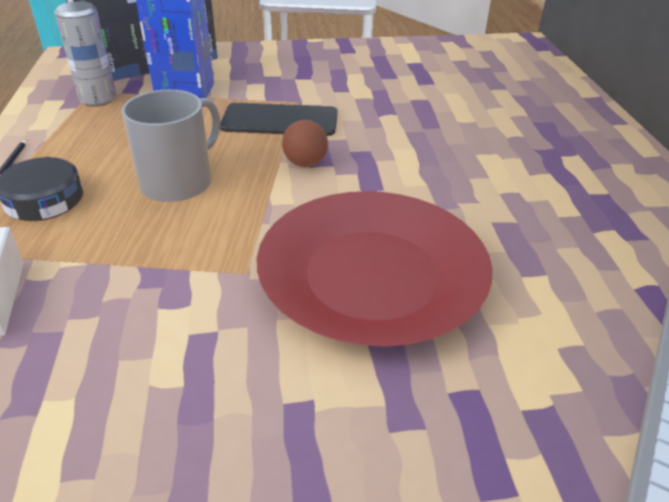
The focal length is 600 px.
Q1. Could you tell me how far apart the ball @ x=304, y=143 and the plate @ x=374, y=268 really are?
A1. 0.197 meters

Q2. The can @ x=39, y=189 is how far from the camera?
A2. 0.634 meters

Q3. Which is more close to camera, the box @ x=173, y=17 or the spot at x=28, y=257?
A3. the spot at x=28, y=257

